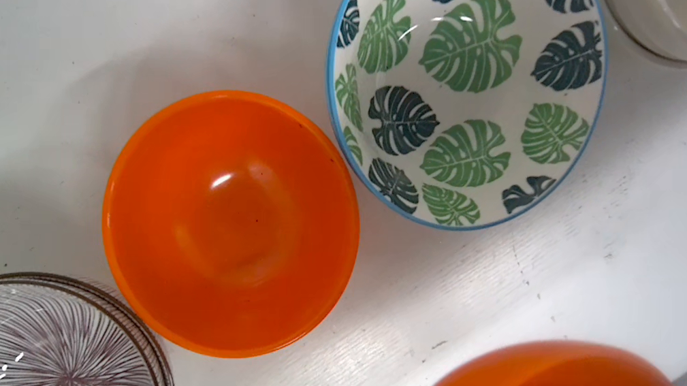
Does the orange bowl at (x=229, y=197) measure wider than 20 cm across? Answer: No
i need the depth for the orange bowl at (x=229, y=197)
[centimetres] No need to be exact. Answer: About 23 cm
